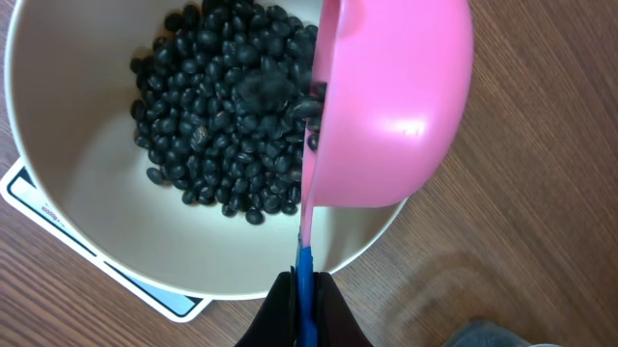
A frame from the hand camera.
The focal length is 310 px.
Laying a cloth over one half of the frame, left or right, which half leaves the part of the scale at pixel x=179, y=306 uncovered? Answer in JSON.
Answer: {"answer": "right"}
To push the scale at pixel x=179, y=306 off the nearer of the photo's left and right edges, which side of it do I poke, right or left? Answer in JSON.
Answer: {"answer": "right"}
